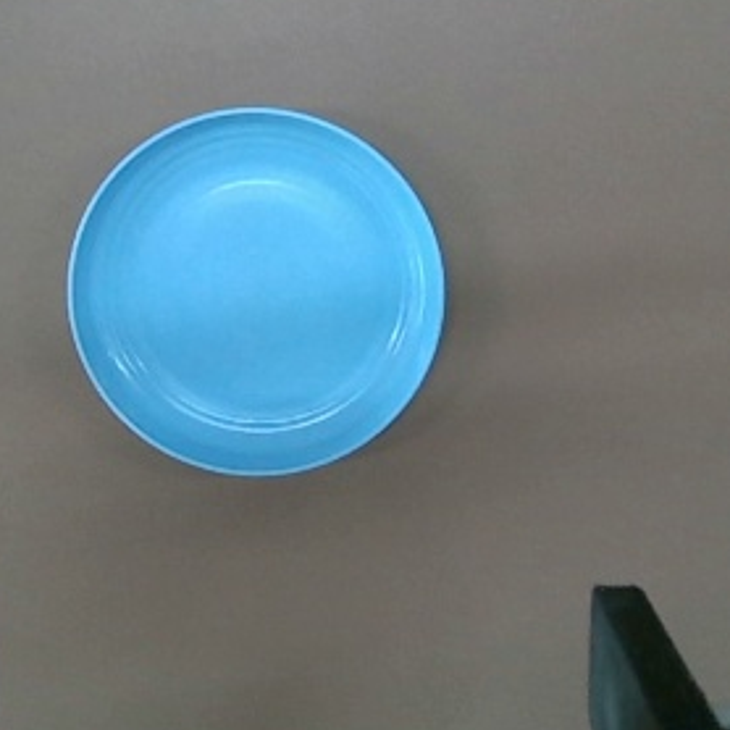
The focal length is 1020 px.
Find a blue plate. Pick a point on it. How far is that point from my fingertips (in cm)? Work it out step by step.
Where the fingertips would meet: pixel (293, 608), depth: about 16.4 cm
Blue plate: pixel (258, 258), depth: about 55.2 cm
Ahead = object depth - fingertip depth = 55.2 - 16.4 = 38.8 cm
Right of the fingertips: about -4.3 cm
Down from the fingertips: about -4.4 cm
Distance = sqrt(ahead^2 + right^2 + down^2) = sqrt(38.8^2 + (-4.3)^2 + (-4.4)^2) = 39.3 cm
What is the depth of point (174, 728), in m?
0.59
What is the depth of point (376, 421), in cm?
54.6
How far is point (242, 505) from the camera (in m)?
0.58
